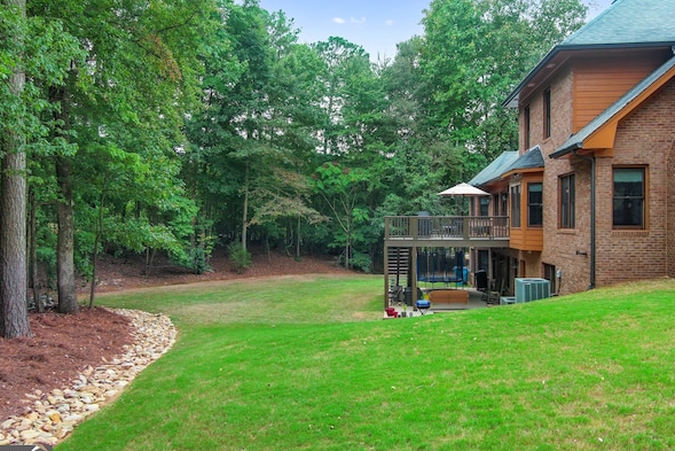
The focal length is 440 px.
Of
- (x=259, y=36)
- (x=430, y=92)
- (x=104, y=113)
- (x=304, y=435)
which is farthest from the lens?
(x=430, y=92)

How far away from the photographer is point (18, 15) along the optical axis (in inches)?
263

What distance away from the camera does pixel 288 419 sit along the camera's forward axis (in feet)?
15.9

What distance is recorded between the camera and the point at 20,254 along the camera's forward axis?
8.36m

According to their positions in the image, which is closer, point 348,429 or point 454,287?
point 348,429

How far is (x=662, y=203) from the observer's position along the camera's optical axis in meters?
9.71

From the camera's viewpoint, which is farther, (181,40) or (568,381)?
(181,40)

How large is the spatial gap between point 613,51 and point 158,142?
12161mm

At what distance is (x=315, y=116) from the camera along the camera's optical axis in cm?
2881

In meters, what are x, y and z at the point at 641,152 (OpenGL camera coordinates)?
(6.91, 1.67, -9.80)

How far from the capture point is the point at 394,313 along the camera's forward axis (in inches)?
526

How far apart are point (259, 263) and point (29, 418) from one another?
2374 cm

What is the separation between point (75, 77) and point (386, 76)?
2485 cm

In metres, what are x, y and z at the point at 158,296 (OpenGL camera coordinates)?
(-7.23, -2.88, -17.84)

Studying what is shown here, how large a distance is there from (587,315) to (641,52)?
25.7ft

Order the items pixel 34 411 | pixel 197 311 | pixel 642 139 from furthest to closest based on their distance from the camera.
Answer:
pixel 197 311
pixel 642 139
pixel 34 411

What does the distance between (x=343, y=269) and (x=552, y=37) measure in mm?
21081

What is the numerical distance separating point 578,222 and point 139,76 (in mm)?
11737

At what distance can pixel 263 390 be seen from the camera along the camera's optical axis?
5780 mm

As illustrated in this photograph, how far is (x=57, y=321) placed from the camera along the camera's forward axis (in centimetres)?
1015

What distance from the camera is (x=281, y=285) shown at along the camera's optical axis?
22.3 meters

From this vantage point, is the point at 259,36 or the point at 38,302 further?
the point at 259,36

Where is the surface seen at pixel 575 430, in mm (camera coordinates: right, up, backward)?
(2133, -1835, -3871)
